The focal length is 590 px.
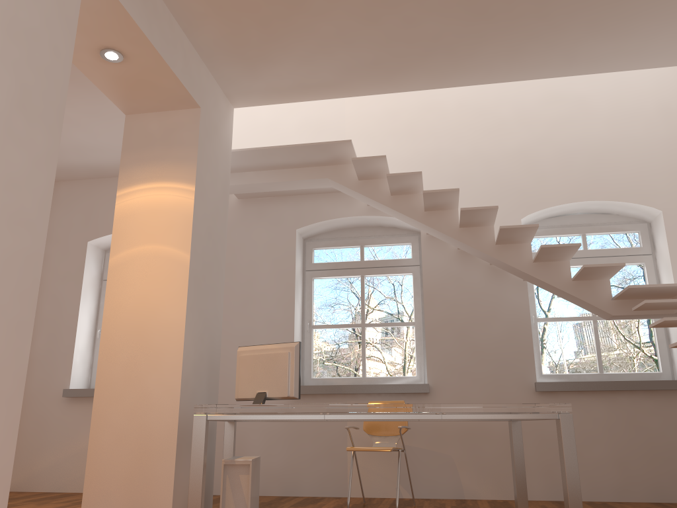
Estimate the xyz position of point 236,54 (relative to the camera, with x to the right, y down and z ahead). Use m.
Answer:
(-0.79, -1.55, 4.55)

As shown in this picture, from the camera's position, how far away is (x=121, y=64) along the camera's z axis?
157 inches

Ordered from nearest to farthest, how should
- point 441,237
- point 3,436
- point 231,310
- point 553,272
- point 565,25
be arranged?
point 3,436, point 565,25, point 553,272, point 441,237, point 231,310

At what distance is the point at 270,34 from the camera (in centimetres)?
432

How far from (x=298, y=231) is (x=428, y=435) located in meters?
2.45

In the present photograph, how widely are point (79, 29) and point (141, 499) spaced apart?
3.00m

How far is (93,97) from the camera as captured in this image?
5.13m

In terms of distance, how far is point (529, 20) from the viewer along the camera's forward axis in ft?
13.7

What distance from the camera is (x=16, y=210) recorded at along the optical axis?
2.47m

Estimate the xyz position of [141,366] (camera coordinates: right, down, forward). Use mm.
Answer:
(-1352, 770, 4030)

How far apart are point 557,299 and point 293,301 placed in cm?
366

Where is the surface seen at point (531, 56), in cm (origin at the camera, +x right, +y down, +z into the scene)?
(151, -154, 458)

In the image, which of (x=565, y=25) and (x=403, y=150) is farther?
(x=403, y=150)

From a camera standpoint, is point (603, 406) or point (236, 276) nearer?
point (603, 406)

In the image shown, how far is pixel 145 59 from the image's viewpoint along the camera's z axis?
12.9 feet

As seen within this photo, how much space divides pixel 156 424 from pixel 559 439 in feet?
8.39

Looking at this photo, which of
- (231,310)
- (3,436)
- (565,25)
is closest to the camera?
(3,436)

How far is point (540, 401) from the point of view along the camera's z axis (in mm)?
5322

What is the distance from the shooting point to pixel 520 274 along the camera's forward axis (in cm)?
513

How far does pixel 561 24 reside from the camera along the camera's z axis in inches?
166

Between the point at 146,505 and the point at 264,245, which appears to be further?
the point at 264,245

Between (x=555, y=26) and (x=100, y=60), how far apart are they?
10.5 feet

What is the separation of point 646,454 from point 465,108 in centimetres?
373
